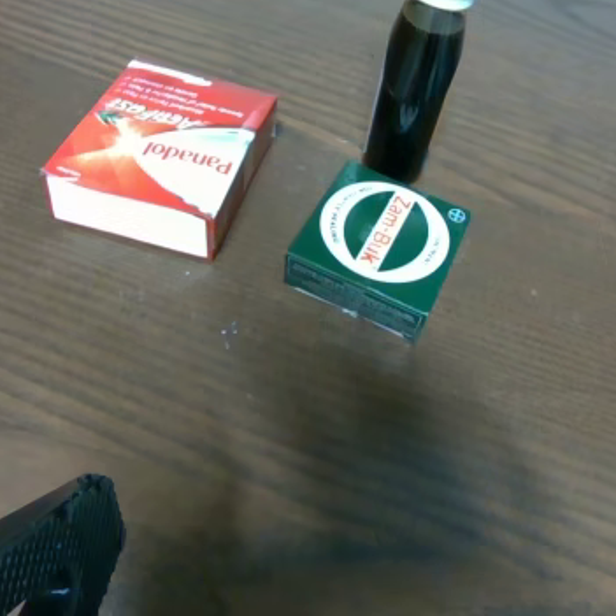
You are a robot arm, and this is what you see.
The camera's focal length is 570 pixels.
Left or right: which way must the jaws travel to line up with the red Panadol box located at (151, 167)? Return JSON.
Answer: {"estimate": "left"}
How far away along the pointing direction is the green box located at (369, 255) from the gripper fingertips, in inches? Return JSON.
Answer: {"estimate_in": 5.8}
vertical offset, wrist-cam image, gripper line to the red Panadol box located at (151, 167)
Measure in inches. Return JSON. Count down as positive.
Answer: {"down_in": -0.7}
